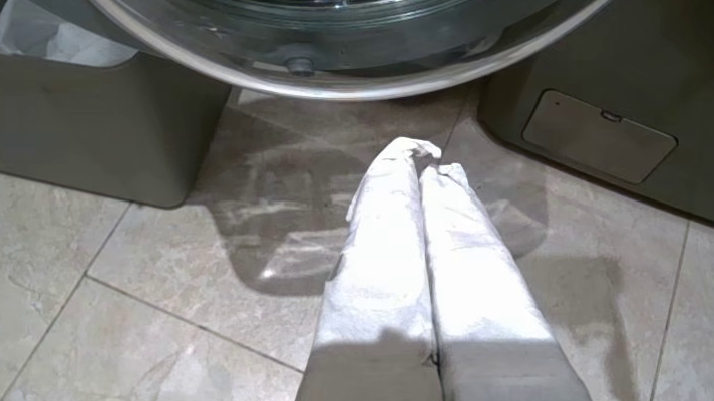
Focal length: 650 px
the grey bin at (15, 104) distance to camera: 661 mm.
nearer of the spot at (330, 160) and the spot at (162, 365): The spot at (162, 365).
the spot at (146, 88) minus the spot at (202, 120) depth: -197 mm.
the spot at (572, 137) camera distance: 818 mm.
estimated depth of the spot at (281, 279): 799 mm.
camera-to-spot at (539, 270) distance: 821 mm.
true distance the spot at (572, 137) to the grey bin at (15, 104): 632 mm.
